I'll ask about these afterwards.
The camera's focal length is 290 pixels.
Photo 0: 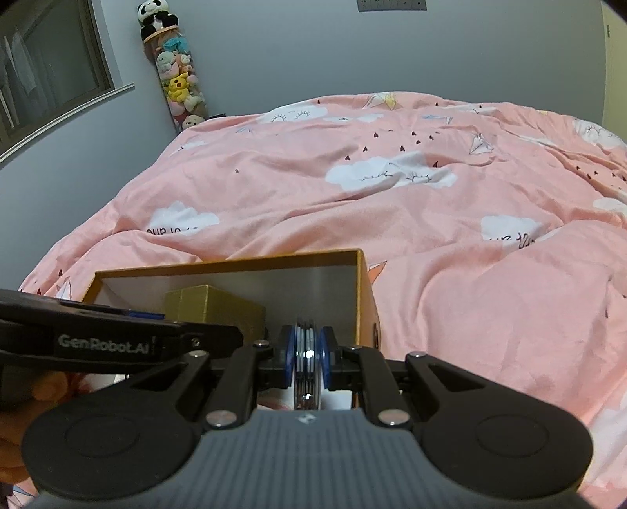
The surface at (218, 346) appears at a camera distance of fourteen centimetres.
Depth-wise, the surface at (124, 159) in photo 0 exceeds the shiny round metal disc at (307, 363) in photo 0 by one hundred thirty-five centimetres.
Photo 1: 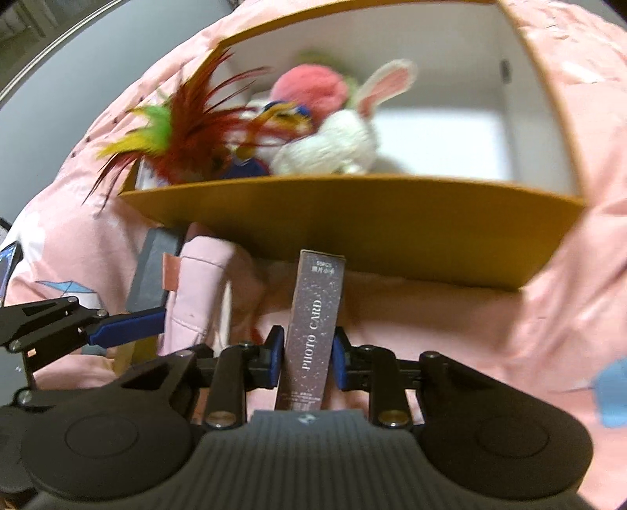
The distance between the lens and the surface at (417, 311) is eighteen centimetres.
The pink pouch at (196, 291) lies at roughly sixteen centimetres from the camera.
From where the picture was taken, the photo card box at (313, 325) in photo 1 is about thirteen centimetres away.
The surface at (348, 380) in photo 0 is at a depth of nine centimetres.
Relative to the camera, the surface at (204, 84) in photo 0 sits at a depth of one hundred seventy-five centimetres.
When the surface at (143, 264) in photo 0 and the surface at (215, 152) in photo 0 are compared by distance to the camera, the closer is the surface at (143, 264) in photo 0.
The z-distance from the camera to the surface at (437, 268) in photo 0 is thirty centimetres.
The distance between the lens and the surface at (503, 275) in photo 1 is fourteen centimetres.
